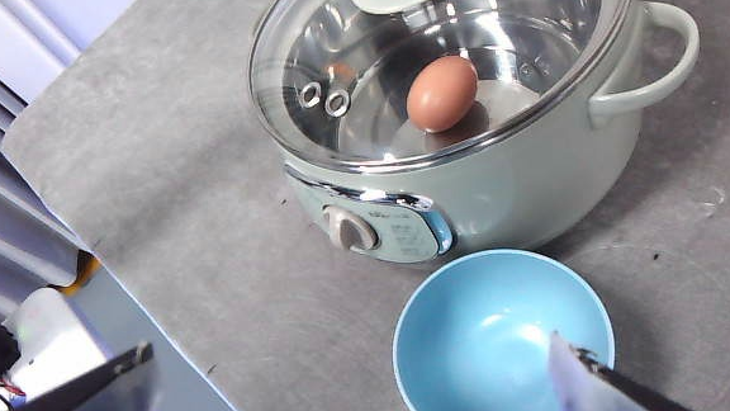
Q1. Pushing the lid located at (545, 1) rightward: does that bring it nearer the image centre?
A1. No.

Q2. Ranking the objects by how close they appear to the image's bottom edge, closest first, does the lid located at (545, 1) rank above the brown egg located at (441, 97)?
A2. No.

